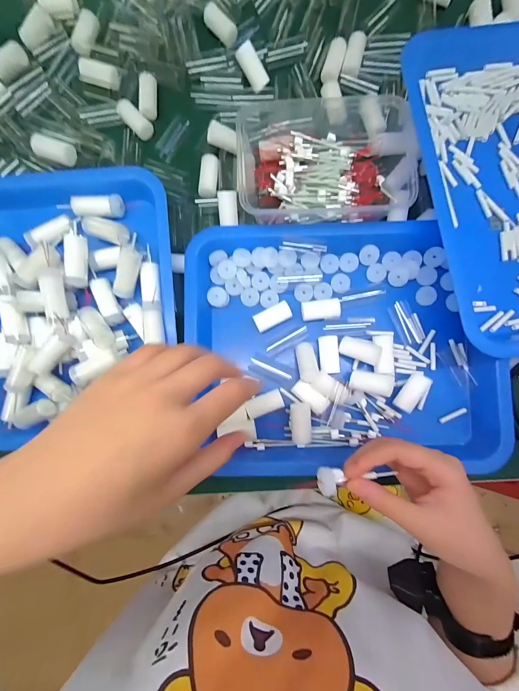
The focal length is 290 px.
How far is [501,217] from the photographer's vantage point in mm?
307

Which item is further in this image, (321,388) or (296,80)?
(296,80)

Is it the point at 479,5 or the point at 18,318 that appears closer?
the point at 18,318

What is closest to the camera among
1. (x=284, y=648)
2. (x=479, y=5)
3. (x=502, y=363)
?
(x=284, y=648)

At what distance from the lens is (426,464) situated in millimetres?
207

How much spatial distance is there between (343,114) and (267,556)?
0.509m

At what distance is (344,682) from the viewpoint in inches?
7.23

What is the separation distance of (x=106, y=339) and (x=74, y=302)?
7.6 centimetres

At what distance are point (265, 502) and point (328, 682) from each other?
258mm

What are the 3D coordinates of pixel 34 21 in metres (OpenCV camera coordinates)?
(-0.267, -0.381, 0.385)

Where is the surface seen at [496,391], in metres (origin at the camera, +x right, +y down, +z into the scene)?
(0.242, 0.049, 0.287)

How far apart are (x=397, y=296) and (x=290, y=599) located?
336mm

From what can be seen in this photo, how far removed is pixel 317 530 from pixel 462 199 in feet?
1.401

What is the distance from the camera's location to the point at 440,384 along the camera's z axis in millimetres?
312

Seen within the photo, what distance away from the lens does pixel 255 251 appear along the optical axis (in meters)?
0.330

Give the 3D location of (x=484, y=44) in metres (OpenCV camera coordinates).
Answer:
(0.239, -0.314, 0.330)

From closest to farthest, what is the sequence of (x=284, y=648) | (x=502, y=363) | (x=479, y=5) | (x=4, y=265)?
(x=284, y=648)
(x=502, y=363)
(x=4, y=265)
(x=479, y=5)

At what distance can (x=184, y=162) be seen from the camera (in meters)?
0.363

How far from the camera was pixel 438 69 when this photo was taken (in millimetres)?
328

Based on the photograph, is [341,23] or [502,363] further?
[341,23]

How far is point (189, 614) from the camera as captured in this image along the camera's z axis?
0.224 meters

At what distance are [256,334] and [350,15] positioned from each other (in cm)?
39.8

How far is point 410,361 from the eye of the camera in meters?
0.316
